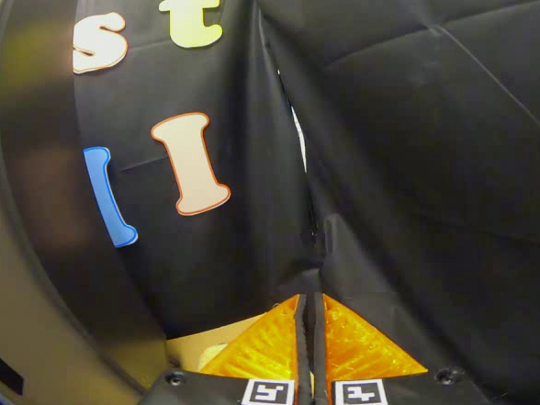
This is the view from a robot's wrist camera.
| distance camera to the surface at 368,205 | 66 centimeters |
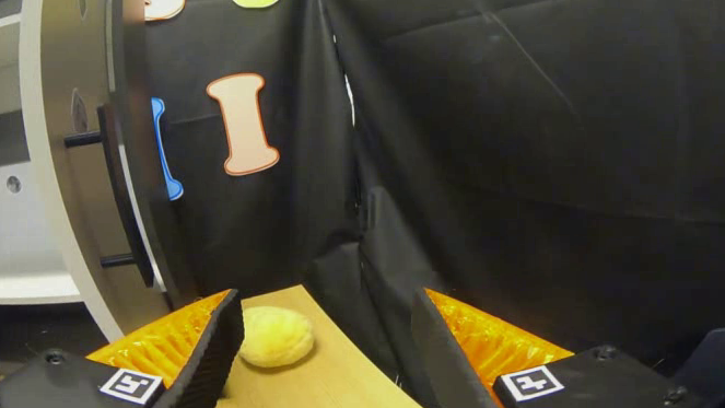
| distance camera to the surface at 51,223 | 13 centimeters |
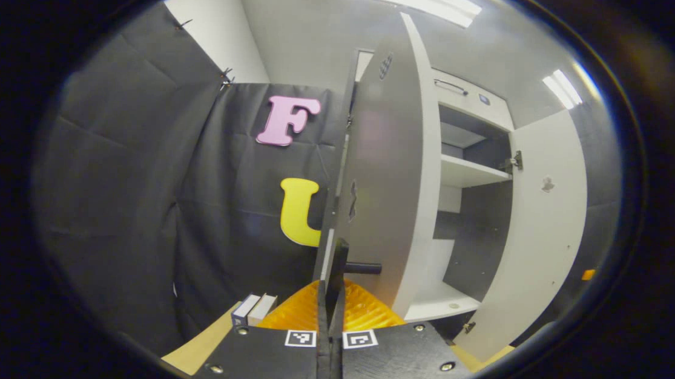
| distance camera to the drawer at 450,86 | 39 centimeters |
